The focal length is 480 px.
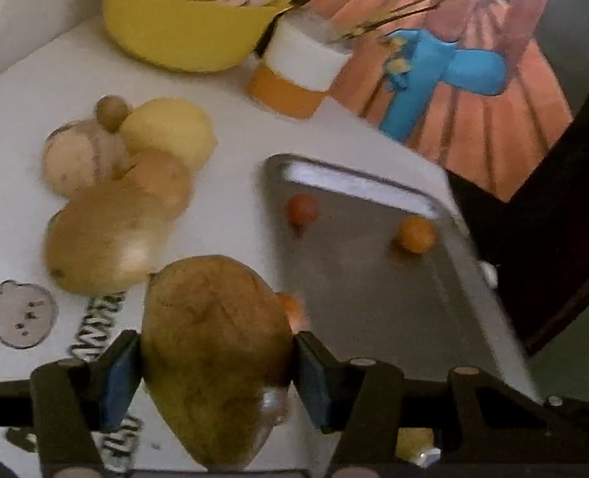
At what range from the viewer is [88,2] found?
17.17 inches

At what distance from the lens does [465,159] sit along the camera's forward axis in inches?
35.81

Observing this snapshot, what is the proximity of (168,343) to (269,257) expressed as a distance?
0.190m

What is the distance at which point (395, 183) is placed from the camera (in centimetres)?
44.8

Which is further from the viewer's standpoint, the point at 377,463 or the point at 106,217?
the point at 106,217

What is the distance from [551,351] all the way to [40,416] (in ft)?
3.265

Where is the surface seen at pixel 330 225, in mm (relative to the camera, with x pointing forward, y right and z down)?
(375, 28, -10)

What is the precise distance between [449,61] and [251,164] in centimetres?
57.2

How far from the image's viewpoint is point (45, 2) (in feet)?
1.103

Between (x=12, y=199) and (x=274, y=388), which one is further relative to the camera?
(x=12, y=199)

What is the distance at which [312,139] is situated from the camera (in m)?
0.484

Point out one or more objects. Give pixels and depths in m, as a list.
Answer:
- metal tray (367, 302): 0.328 m
- orange-and-white cup (299, 71): 0.452 m
- large brown fruit (213, 353): 0.125 m
- yellow bowl (175, 27): 0.386 m

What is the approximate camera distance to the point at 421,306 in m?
0.357

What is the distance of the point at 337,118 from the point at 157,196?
354mm

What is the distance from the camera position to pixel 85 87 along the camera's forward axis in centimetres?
35.8

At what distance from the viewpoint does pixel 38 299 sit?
0.203 metres

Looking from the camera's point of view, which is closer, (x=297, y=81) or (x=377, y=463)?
(x=377, y=463)

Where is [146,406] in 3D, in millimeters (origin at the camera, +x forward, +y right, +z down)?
(195, -64, 75)
